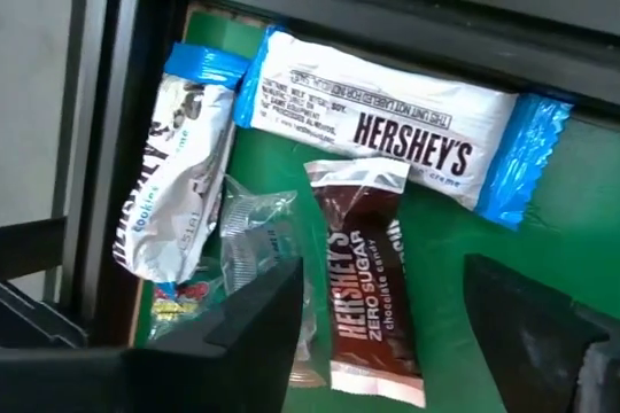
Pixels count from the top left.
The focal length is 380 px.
Operator: What's the straight-line gap from fingertip to the white bar at (377, 121)?
Robot: 4.3 centimetres.
Operator: Q: lateral offset of the brown bar at (366, 291) from the end effector's fingertips.
Robot: 0.7 centimetres to the left.
Operator: Tell me the sideways offset of the white-and-blue wrapper relative to the end effector.
Robot: 7.0 centimetres to the left.
Operator: How far must I push the gripper forward so the fingertips line up with the white-and-blue wrapper?
Robot: 2.5 centimetres.
Operator: In the wrist cam, what up/down offset separates the end effector's pointing axis from the brown bar at (366, 291)?
Robot: 0.7 centimetres down.
